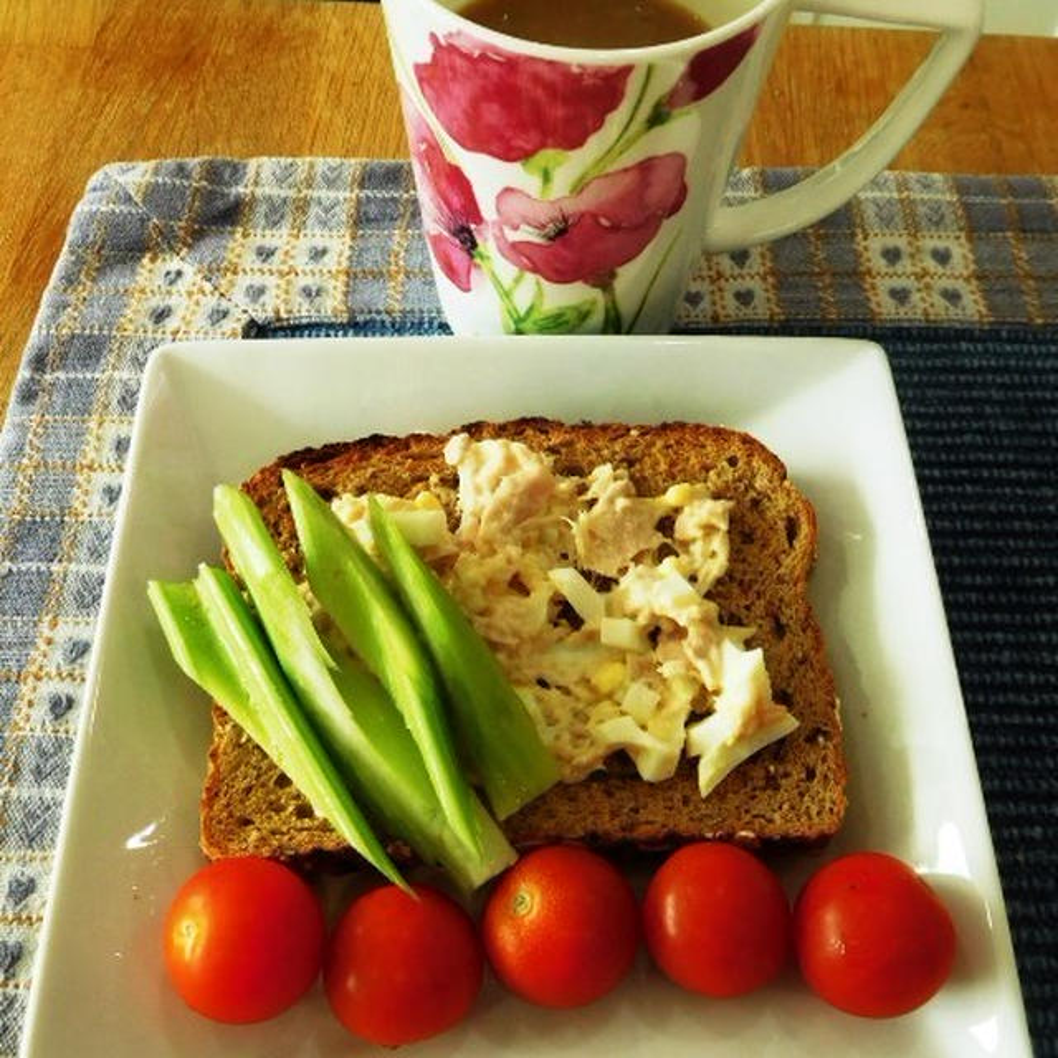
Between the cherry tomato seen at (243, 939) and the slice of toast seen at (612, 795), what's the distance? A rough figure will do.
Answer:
3 inches
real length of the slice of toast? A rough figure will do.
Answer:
4 inches
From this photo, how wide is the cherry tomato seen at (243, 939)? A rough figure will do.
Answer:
1 inch
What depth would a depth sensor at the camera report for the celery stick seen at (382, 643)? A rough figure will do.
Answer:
14 inches
